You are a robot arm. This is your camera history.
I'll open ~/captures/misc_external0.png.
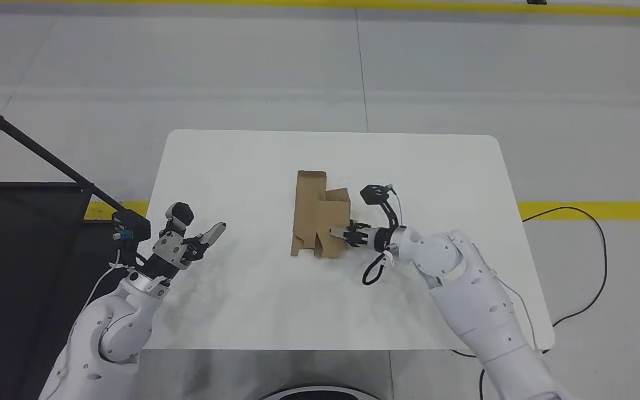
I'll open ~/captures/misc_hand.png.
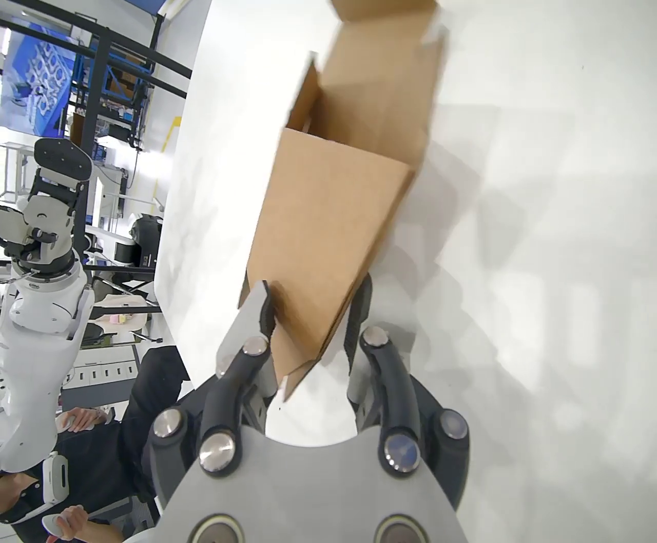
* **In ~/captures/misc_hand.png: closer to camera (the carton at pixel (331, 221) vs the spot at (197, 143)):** carton at pixel (331, 221)
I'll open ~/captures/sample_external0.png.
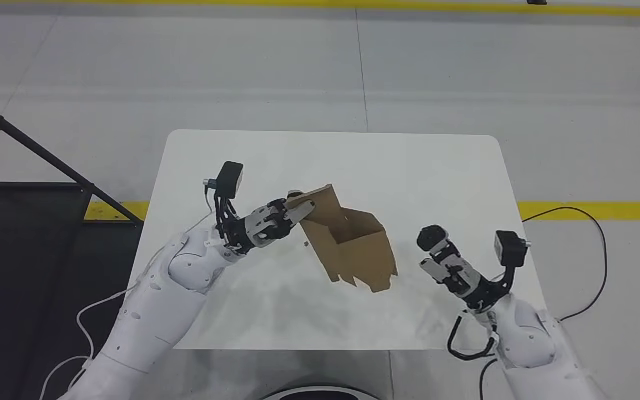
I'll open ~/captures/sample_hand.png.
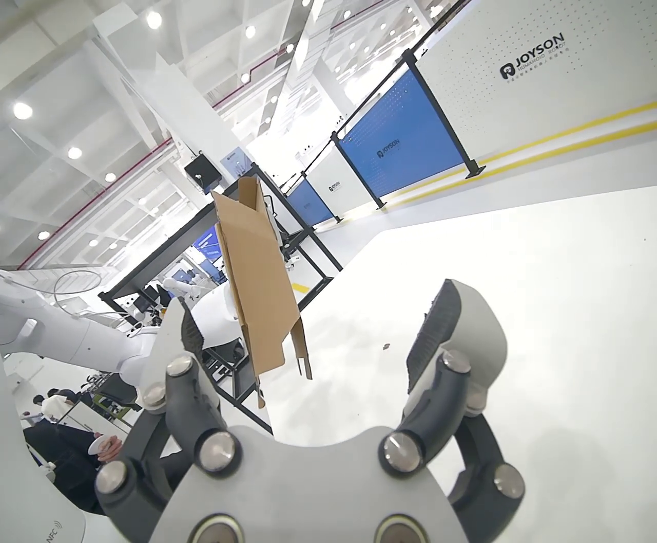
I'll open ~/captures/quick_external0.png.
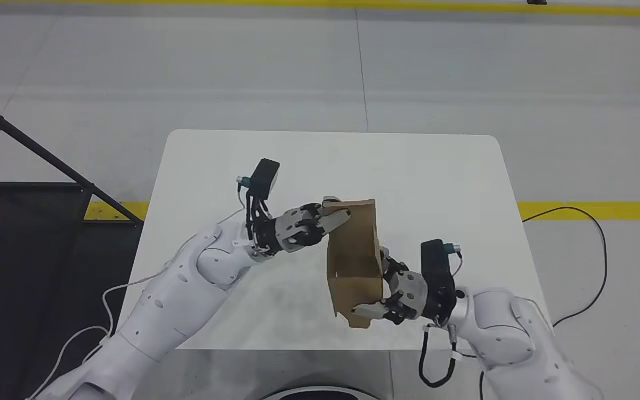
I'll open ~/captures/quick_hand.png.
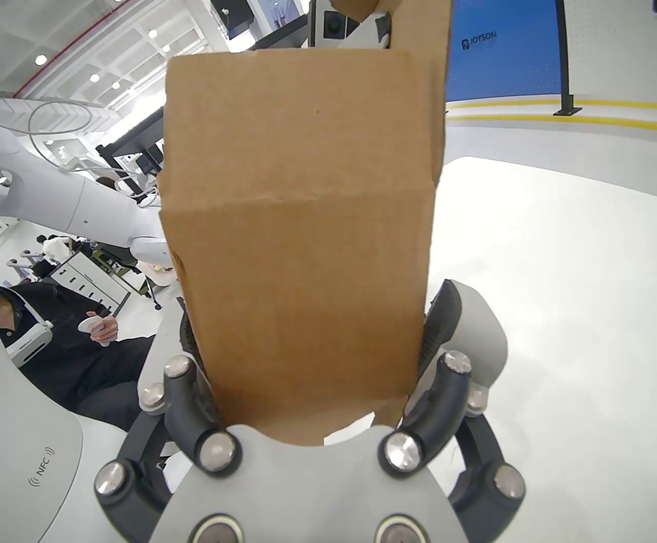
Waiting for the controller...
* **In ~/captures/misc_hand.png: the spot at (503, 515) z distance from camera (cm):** 10
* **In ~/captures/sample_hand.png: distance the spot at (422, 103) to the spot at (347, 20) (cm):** 439
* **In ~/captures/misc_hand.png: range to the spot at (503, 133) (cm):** 11
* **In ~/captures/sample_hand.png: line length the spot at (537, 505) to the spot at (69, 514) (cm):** 50
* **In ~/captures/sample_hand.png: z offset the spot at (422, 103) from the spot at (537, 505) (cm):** 184
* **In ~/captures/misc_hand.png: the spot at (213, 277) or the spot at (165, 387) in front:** spot at (213, 277)
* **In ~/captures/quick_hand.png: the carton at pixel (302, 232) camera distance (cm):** 7
